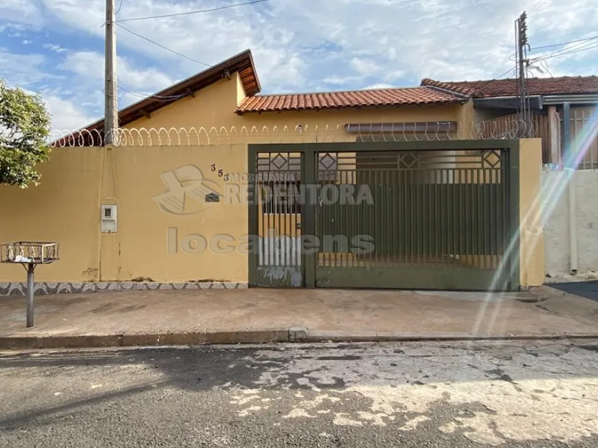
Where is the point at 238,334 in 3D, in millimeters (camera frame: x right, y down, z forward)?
(-734, 1308, 5158)

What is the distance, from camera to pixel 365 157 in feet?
24.2

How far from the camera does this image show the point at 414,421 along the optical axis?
122 inches

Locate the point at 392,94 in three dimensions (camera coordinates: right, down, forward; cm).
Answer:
(274, -387, 1294)

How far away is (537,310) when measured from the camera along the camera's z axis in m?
6.18

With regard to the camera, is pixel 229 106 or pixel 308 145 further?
pixel 229 106

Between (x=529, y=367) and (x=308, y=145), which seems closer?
(x=529, y=367)

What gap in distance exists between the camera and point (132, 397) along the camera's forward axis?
3.48m

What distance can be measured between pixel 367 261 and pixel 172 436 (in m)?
5.03

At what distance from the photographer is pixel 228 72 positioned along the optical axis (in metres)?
12.5

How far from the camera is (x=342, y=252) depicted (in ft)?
24.3

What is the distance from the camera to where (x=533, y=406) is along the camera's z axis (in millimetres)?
3361

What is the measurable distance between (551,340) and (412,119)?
7956 millimetres

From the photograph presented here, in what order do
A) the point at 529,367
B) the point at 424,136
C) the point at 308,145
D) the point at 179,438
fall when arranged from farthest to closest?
the point at 424,136
the point at 308,145
the point at 529,367
the point at 179,438

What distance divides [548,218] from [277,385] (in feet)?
19.7

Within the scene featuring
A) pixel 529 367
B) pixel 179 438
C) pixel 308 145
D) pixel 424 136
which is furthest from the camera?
pixel 424 136

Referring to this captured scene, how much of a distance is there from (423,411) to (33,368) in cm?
369

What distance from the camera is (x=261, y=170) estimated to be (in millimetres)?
7433

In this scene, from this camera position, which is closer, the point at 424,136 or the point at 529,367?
the point at 529,367

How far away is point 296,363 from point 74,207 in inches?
201

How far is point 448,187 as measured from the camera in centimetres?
735

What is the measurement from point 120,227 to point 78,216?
2.47 feet

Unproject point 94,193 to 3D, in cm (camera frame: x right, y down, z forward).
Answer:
(-356, -53, 726)
